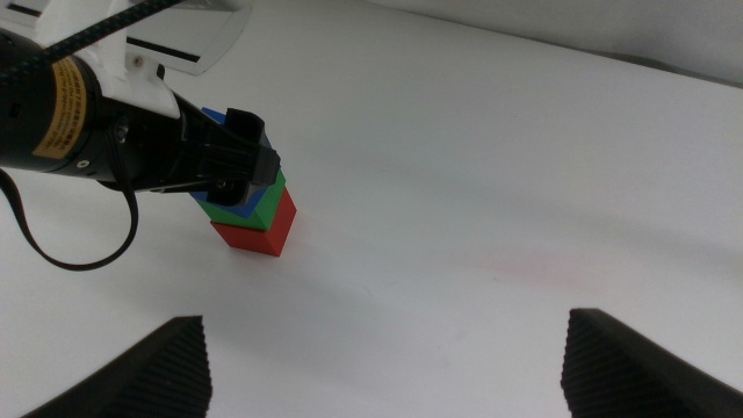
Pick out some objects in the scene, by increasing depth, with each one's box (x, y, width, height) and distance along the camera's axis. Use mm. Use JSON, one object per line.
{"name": "green cube", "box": [196, 171, 90, 60], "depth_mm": 421}
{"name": "red cube", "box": [211, 188, 86, 69], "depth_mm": 454}

